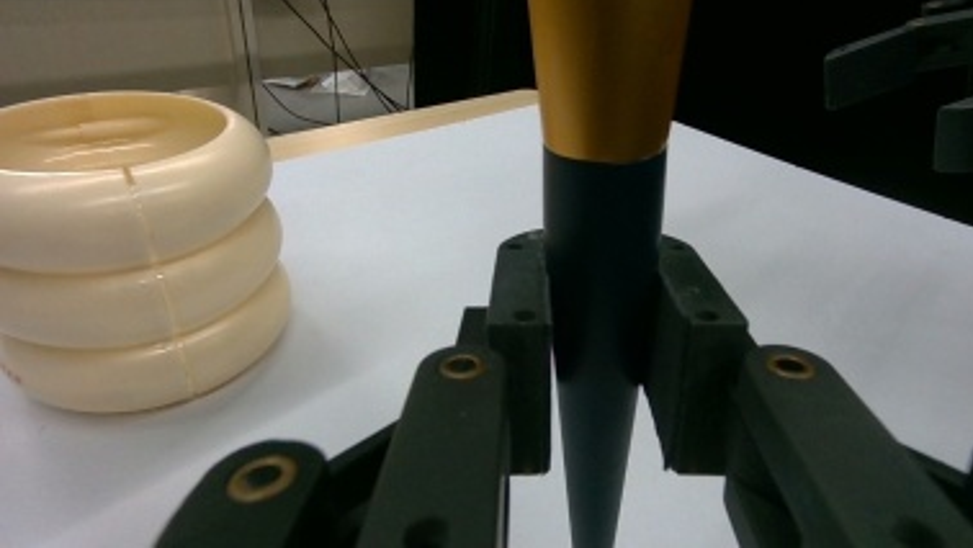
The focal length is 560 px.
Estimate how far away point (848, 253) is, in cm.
39.9
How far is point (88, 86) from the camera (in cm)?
117.2
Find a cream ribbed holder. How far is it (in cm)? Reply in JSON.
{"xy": [145, 297], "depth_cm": 18.4}
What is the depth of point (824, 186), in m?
0.511
